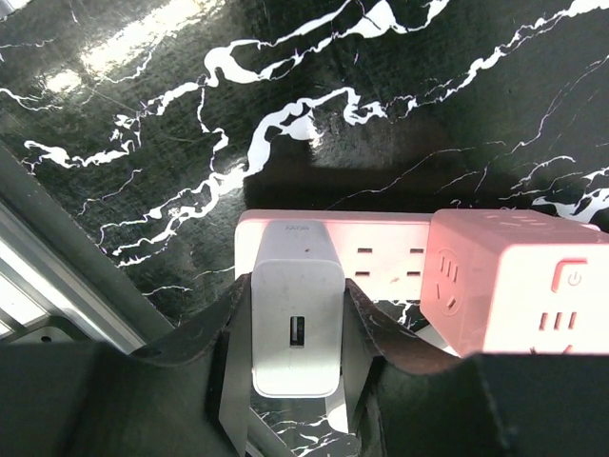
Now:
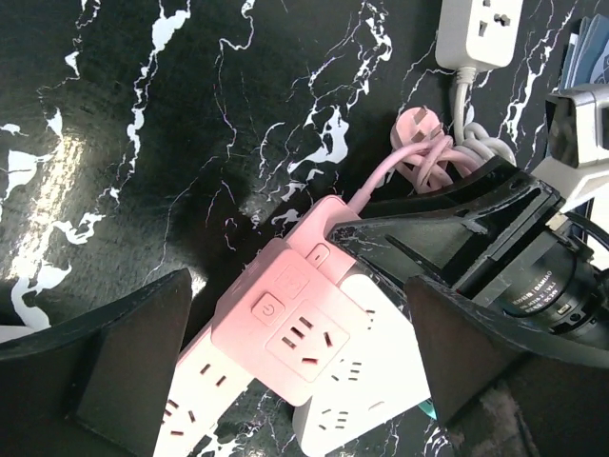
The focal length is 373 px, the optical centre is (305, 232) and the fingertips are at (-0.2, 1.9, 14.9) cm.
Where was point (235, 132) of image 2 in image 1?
[537, 136]
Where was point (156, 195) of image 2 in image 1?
[434, 134]
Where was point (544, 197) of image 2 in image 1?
out of view
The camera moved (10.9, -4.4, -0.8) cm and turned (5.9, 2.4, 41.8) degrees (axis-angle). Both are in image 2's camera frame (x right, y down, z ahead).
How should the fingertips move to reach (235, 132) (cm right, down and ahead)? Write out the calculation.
Match in image 1: (537, 136)
Lens distortion: small
Corrected for the turn = (537, 136) rotated by (-5.9, -2.4, -41.8) degrees = (407, 58)
Shift in x = 407 - 235 = 172 px
Pixels from centre = 407 - 305 = 102 px
Depth = (focal length * move right - pixels from centre * move ahead) / shift = (373 * 10.9 - 102 * (-0.8)) / 172 = (4065.7 - (-81.6)) / 172 = 4147.3 / 172 = 24.1 cm
Right of the camera = (x - centre x) * depth / focal length = (235 - 305) * 24.1 / 373 = -4.5 cm
Down from the camera = (y - centre y) * depth / focal length = (132 - 232) * 24.1 / 373 = -6.5 cm
From the fingertips = (right, down, depth) - fingertips = (-4.5, -6.5, 24.1) - (-0.2, 1.9, 14.9) = (-4.3, -8.4, 9.2) cm
Between the fingers? no
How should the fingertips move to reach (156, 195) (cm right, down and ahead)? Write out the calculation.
Match in image 1: (434, 134)
Lens distortion: small
Corrected for the turn = (434, 134) rotated by (-5.9, -2.4, -41.8) degrees = (334, 119)
Shift in x = 334 - 156 = 178 px
Pixels from centre = 334 - 305 = 29 px
Depth = (focal length * move right - pixels from centre * move ahead) / shift = (373 * 10.9 - 29 * (-0.8)) / 178 = (4065.7 - (-23.2)) / 178 = 4088.9 / 178 = 23.0 cm
Right of the camera = (x - centre x) * depth / focal length = (156 - 305) * 23.0 / 373 = -9.2 cm
Down from the camera = (y - centre y) * depth / focal length = (195 - 232) * 23.0 / 373 = -2.3 cm
From the fingertips = (right, down, depth) - fingertips = (-9.2, -2.3, 23.0) - (-0.2, 1.9, 14.9) = (-9.0, -4.2, 8.1) cm
Between the fingers? no
